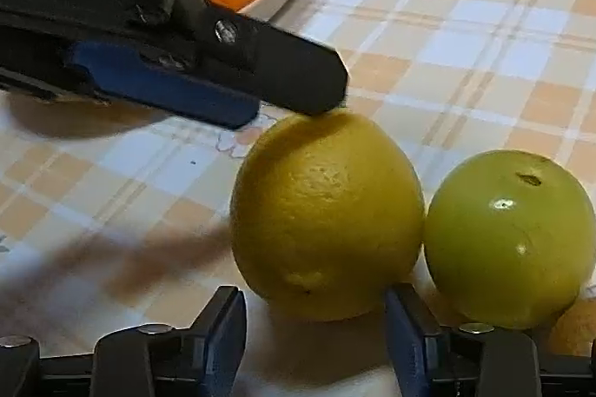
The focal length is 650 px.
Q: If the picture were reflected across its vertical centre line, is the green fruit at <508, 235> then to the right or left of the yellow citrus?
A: Left
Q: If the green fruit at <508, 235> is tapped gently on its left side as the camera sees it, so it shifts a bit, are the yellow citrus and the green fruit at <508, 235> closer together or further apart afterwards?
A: Further apart
